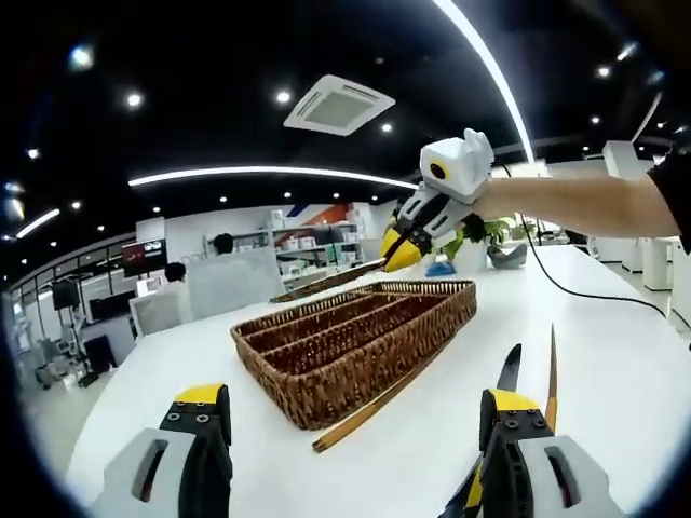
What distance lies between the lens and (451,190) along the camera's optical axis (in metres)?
0.237

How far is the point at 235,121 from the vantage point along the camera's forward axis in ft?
5.995

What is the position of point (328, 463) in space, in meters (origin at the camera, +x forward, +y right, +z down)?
(0.114, -0.019, 0.121)

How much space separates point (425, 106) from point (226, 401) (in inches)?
124.51

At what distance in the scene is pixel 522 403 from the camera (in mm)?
71

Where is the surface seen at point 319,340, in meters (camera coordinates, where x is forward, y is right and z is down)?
(0.251, -0.044, 0.069)

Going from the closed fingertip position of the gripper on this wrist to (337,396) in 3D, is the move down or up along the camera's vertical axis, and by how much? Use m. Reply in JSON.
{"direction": "down", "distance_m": 0.042}

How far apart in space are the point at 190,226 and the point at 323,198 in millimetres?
2875

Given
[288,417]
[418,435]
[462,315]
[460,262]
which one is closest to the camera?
[418,435]

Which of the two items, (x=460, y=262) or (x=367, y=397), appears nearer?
(x=367, y=397)

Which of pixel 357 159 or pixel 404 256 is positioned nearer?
pixel 404 256

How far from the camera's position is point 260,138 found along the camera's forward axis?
2.328 m

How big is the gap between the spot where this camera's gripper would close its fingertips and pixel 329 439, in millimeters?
71

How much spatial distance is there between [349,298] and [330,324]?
0.132 meters

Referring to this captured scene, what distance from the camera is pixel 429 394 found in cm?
17.6

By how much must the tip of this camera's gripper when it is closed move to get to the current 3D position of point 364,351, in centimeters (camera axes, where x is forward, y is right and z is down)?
(5.7, 0.8, 0.8)

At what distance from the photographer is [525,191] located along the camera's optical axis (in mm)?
233

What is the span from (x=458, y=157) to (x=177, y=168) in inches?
142.66

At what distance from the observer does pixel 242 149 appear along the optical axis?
2419 mm

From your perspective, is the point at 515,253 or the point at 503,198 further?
the point at 515,253

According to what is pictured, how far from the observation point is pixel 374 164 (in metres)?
3.824

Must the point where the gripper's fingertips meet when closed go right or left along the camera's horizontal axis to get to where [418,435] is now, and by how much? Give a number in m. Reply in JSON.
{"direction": "right", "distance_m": 0.045}

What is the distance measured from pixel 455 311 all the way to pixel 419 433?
199mm

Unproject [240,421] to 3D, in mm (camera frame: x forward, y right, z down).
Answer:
(163, -110, 133)

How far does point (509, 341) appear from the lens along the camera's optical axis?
0.738 feet

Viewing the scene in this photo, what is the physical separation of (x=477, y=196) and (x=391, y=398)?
0.793ft

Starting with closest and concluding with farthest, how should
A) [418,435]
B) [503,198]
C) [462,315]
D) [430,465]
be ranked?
[430,465] < [418,435] < [503,198] < [462,315]
